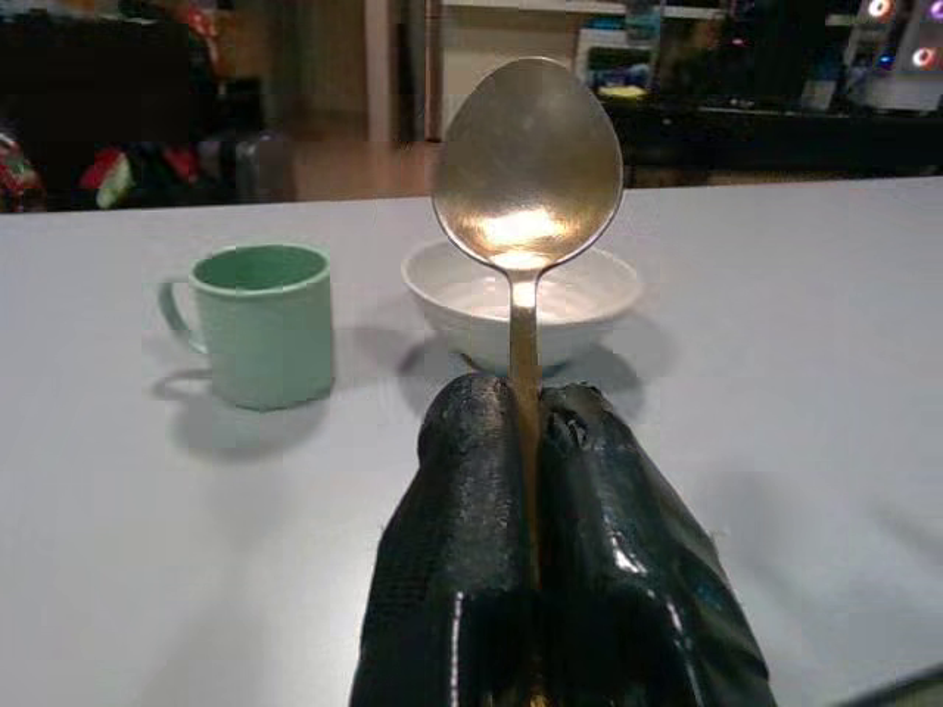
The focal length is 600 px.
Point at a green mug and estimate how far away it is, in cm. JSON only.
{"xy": [267, 323], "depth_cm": 33.6}
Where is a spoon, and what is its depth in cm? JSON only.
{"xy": [526, 193], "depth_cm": 13.3}
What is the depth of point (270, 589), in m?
0.262
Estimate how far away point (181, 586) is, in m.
0.262
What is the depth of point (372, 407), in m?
0.377
